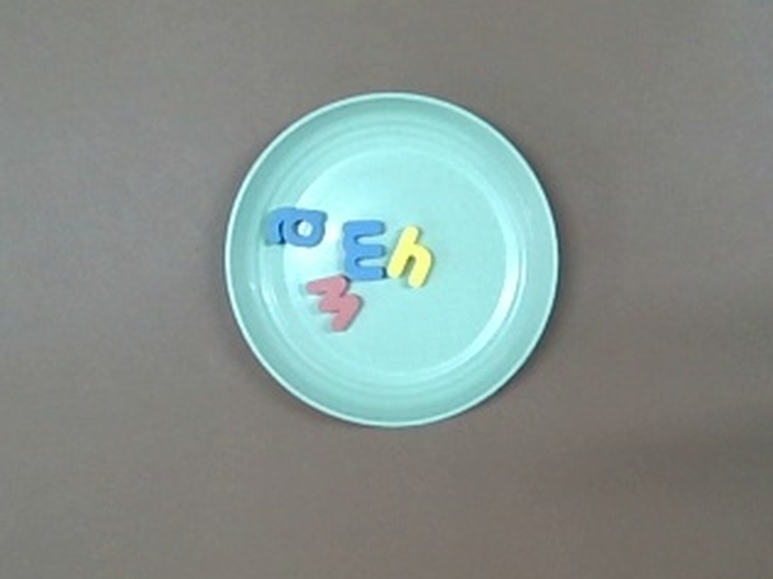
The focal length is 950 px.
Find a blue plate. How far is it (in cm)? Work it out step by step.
Position in the image: (385, 321)
Endpoints: (391, 94), (391, 426)
Size in pixels = 426 - 94 = 332 px
Actual size ~ 20.1 cm
Depth = focal length * actual size / size in pixels = 950 * 20.1 / 332 = 57.5 cm
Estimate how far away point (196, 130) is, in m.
0.583
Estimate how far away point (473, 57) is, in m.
0.583
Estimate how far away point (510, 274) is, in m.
0.587
